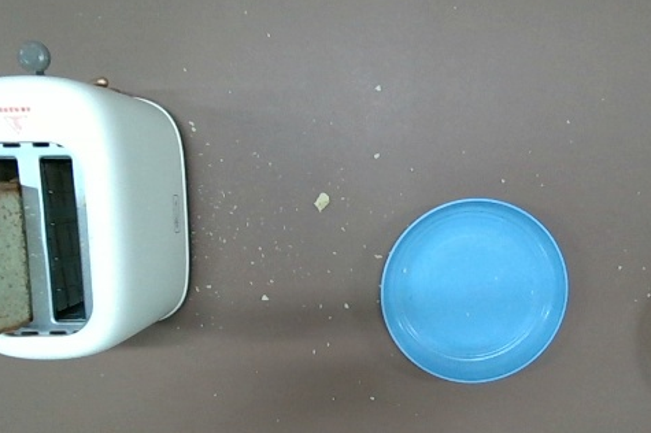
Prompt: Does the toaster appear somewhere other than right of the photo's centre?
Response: Yes.

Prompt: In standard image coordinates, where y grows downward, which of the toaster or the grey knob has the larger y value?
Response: The toaster.

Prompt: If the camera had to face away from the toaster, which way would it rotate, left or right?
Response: Right.

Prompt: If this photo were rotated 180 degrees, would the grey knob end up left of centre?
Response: No.

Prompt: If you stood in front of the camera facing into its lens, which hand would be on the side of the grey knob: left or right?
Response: Right.

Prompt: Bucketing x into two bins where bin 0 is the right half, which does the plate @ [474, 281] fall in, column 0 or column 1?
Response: Column 0.

